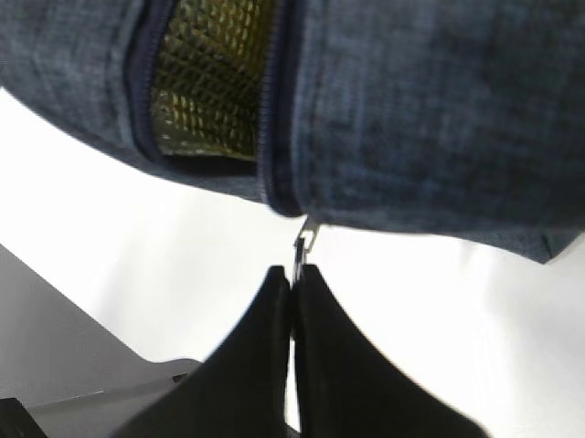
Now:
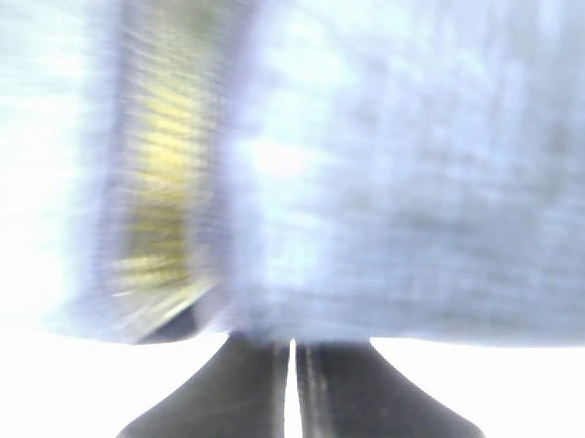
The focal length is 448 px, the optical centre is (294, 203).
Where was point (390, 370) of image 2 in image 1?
on the gripper
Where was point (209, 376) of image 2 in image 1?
on the gripper
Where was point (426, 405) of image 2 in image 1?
on the gripper
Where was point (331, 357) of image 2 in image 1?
on the gripper
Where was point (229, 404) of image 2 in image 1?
on the gripper
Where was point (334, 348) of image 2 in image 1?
on the gripper
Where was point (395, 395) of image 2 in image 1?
on the gripper
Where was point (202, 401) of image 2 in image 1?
on the gripper
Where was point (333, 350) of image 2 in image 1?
on the gripper
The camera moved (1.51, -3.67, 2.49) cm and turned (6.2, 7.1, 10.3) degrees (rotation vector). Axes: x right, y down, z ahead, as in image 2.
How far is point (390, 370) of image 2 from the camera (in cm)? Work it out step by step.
Same point in image 1: it moves with the camera, so can't triangulate
Estimated depth ≈ 7.3 cm
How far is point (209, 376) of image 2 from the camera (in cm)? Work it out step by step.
Same point in image 1: it moves with the camera, so can't triangulate
Estimated depth ≈ 7.1 cm
